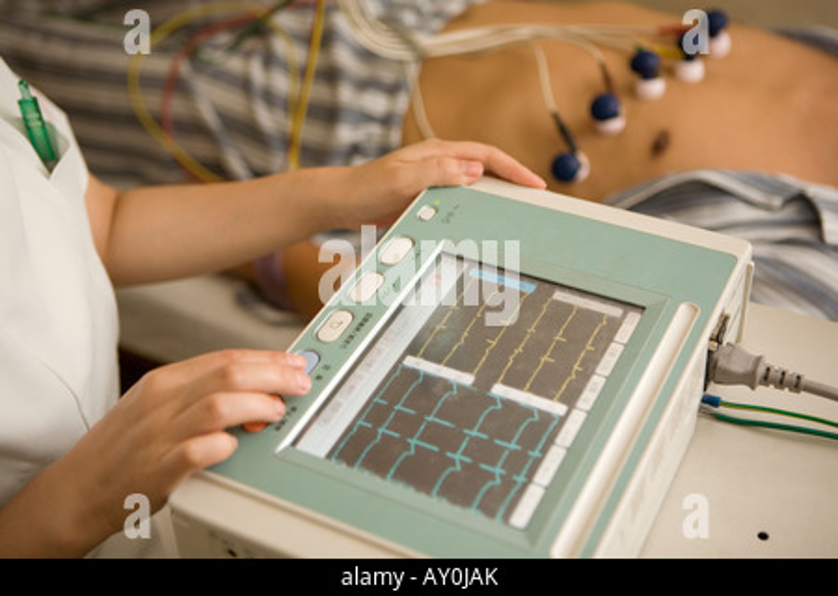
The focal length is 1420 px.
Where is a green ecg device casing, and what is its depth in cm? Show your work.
Pixel: (483, 392)
Endpoints: (181, 542), (745, 257)
Size in pixels = √((745 − 181)² + (542 − 257)²) = 632 px
True size ≈ 36.1 cm
Distance from the camera = focal length × true size ÷ size in pixels = 1420 × 36.1 ÷ 632 = 81.1 cm
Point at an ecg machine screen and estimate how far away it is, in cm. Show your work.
Pixel: (475, 388)
Endpoints: (315, 455), (635, 306)
Size in pixels = √((635 − 315)² + (455 − 306)²) = 353 px
True size ≈ 20.3 cm
Distance from the camera = focal length × true size ÷ size in pixels = 1420 × 20.3 ÷ 353 = 81.7 cm
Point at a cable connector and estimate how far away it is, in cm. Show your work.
Pixel: (749, 371)
Endpoints: (710, 360), (801, 384)
Size in pixels = √((801 − 710)² + (384 − 360)²) = 94 px
True size ≈ 5.8 cm
Distance from the camera = focal length × true size ÷ size in pixels = 1420 × 5.8 ÷ 94 = 87.6 cm
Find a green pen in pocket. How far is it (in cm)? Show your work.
Pixel: (36, 125)
Endpoints: (21, 79), (51, 170)
Size in pixels = √((51 − 21)² + (170 − 79)²) = 96 px
True size ≈ 6.9 cm
Distance from the camera = focal length × true size ÷ size in pixels = 1420 × 6.9 ÷ 96 = 102.1 cm
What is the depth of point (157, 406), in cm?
82.8
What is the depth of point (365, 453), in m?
0.79
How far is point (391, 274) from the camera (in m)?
0.88
